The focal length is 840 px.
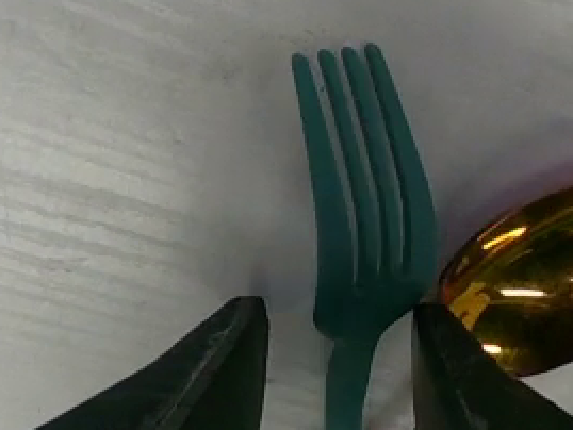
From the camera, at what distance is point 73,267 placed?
149mm

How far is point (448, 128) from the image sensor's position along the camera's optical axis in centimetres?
13.8

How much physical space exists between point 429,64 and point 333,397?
63 millimetres

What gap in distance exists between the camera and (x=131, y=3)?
0.432ft

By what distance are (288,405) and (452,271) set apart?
0.147 feet

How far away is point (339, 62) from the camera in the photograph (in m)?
0.134

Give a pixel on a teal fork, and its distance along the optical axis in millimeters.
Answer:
[361,179], 135 millimeters

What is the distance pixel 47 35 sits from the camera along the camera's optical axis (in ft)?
0.440

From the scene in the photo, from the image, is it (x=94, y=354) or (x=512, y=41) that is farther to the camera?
(x=94, y=354)

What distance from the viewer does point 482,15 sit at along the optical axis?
13.1cm

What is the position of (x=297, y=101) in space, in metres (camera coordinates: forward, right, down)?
(0.137, 0.002, -0.019)

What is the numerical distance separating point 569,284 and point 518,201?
2.1 cm

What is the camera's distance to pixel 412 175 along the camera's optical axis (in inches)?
5.32

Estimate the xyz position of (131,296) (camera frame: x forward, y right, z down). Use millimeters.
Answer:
(151, -27, 15)

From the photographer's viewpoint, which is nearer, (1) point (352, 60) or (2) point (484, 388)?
(2) point (484, 388)

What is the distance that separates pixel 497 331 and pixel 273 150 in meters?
0.047

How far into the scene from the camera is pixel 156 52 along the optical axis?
0.135 meters

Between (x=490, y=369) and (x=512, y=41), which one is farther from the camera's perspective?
(x=512, y=41)
